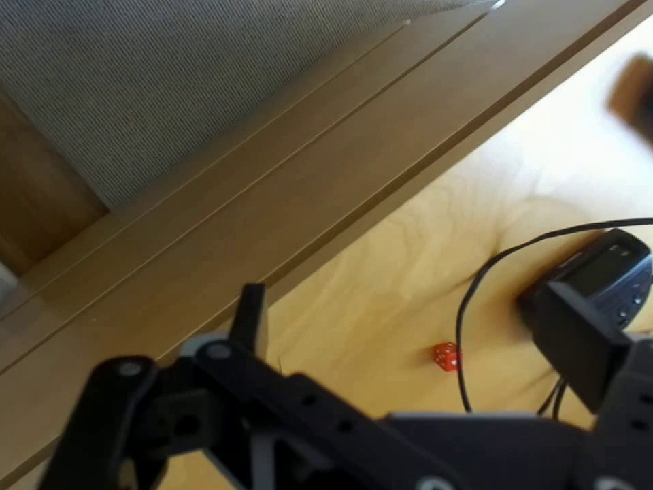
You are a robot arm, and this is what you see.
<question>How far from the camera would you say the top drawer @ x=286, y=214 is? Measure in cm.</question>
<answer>Approx. 43.7cm</answer>
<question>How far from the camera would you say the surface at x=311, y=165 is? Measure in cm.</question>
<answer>Approx. 50.3cm</answer>
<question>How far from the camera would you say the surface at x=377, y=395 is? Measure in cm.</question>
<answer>Approx. 36.8cm</answer>
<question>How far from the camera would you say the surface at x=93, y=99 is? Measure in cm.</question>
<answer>Approx. 89.7cm</answer>
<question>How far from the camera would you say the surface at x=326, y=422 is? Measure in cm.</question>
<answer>Approx. 8.5cm</answer>
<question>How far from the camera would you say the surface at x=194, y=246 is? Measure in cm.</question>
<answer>Approx. 50.0cm</answer>
